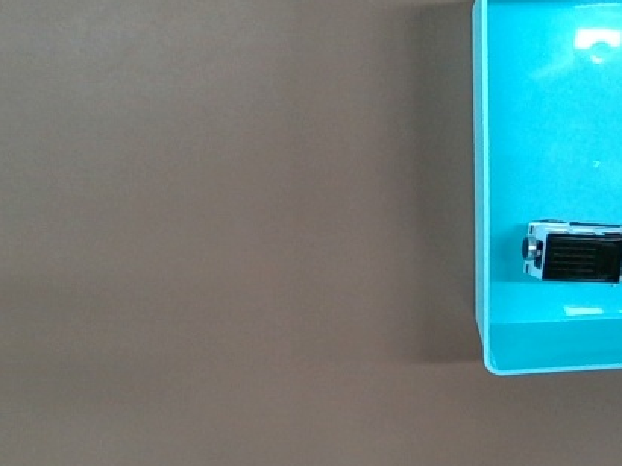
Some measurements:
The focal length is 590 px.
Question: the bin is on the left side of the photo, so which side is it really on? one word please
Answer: right

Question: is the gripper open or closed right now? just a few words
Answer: can't tell, gripper isn't visible

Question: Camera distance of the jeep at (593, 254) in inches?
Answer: That's 19.2 in.

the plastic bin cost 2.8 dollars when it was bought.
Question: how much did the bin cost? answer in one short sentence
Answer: the bin cost 2.8 dollars.

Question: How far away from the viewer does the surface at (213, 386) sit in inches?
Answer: The depth is 23.8 in.

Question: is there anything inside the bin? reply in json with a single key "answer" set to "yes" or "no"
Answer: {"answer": "yes"}

